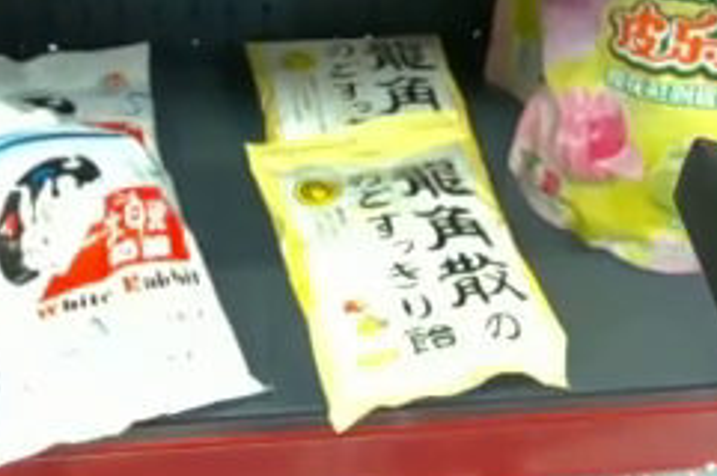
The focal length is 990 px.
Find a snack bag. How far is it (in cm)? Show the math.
Pixel: (412, 281)
Edges: (299, 300), (507, 234)
Size in the image = √((507 − 299)² + (300 − 234)²) = 218 px
True size ≈ 11.7 cm
Depth = focal length × true size ÷ size in the image = 990 × 11.7 ÷ 218 = 53.1 cm
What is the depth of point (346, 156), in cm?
56.5
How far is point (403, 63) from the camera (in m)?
0.616
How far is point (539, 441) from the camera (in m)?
0.480
